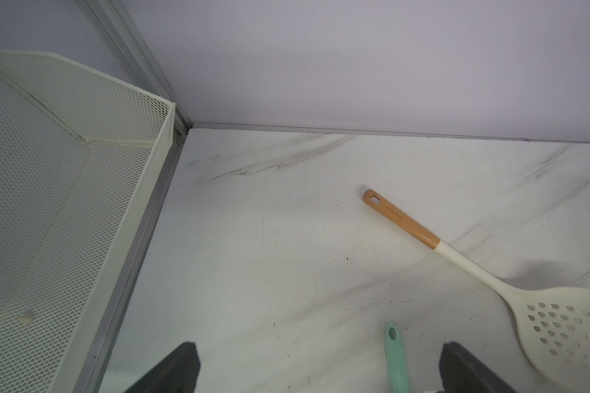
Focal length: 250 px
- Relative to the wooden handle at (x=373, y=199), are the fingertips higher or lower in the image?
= lower
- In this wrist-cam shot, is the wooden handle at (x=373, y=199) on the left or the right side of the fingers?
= right
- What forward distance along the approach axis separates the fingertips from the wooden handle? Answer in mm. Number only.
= 292
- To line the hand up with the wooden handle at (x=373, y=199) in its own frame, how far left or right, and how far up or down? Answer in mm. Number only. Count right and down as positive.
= 79, 63
